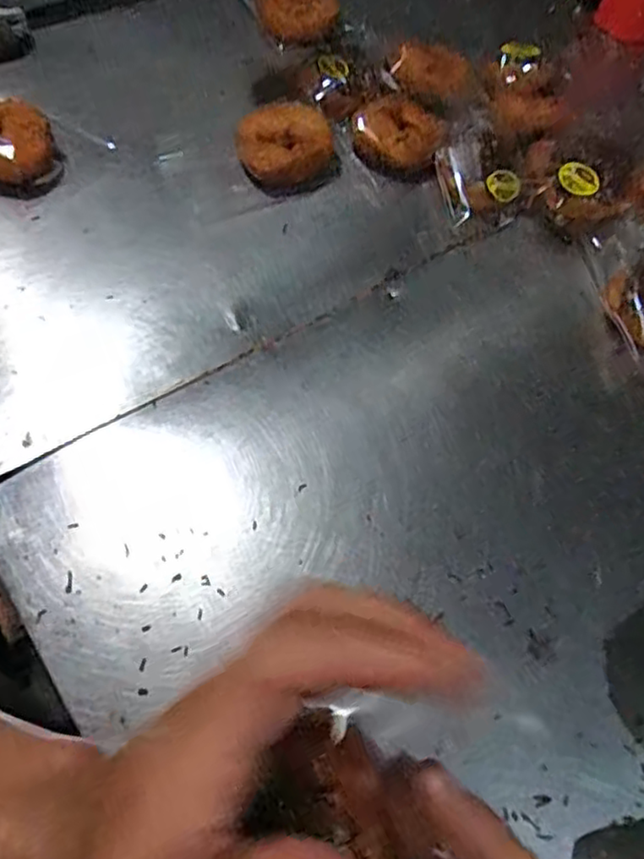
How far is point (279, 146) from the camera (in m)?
0.672
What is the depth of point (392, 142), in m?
0.693
